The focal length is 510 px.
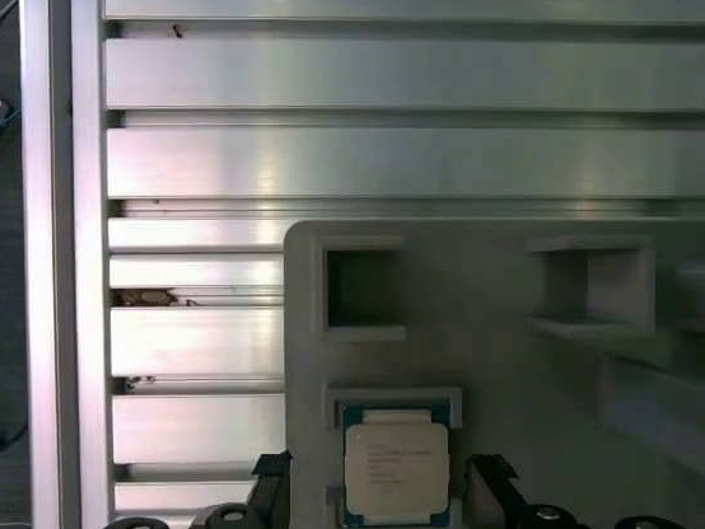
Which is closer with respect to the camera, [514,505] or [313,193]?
[514,505]

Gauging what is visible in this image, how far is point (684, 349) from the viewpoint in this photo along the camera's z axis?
8.87 inches

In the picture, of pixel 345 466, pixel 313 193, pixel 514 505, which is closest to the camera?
pixel 514 505

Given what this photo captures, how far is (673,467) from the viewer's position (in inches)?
8.87

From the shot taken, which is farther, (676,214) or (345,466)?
(676,214)

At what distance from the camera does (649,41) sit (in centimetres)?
23.2

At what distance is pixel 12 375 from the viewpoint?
1.02 meters

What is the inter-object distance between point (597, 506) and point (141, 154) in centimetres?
25.9

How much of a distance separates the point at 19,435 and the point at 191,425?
1055 millimetres

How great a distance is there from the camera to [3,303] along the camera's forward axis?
3.351ft

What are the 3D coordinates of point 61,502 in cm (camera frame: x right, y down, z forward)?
(-13.1, 10.7, 22.0)

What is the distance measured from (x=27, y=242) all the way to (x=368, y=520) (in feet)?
0.63

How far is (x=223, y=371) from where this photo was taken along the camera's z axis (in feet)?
0.74

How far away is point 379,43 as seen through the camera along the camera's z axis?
226 mm

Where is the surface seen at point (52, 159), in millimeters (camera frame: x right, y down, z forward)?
(-132, -46, 221)

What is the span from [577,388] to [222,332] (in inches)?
6.33

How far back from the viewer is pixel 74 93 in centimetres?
22.2
